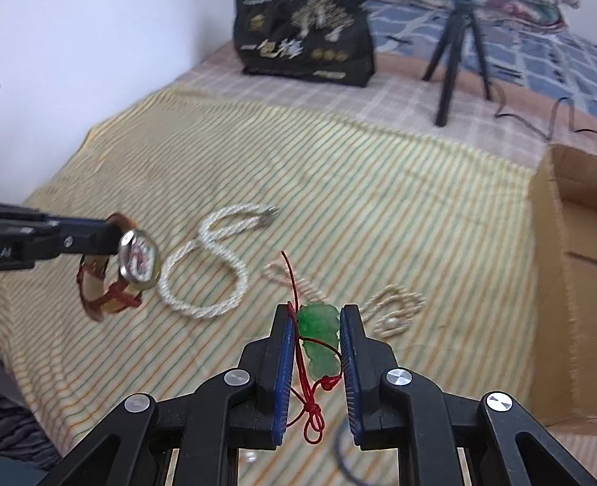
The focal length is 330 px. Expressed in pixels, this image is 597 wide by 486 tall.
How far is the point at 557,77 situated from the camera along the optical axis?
51.3 centimetres

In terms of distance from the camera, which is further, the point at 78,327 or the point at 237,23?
the point at 237,23

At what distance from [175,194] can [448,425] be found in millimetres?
345

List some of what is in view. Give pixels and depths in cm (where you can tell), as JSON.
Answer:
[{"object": "black gift bag", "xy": [305, 37], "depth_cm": 44.0}, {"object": "red cord", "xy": [311, 415]}, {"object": "ring light tripod", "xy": [458, 51]}, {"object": "green jade pendant", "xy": [320, 334], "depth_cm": 12.1}]

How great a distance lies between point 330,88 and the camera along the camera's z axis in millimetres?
463

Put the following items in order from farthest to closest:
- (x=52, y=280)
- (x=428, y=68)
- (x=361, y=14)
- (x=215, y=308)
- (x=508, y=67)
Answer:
(x=508, y=67), (x=428, y=68), (x=361, y=14), (x=52, y=280), (x=215, y=308)

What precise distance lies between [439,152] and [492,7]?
90.3cm

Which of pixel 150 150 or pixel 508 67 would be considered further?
pixel 508 67

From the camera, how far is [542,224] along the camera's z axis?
227 millimetres

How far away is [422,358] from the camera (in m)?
0.210

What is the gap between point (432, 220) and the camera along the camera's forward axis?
0.928 ft

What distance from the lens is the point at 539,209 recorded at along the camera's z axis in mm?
242

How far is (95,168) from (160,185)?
0.154 meters

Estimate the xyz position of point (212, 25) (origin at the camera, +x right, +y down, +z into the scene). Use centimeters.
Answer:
(-18.9, -45.6, 57.3)

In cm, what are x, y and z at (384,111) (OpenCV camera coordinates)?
(11.4, -17.6, 40.6)

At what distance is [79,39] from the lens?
0.361 m

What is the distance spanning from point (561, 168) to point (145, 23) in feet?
2.170

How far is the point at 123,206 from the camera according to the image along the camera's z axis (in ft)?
1.132
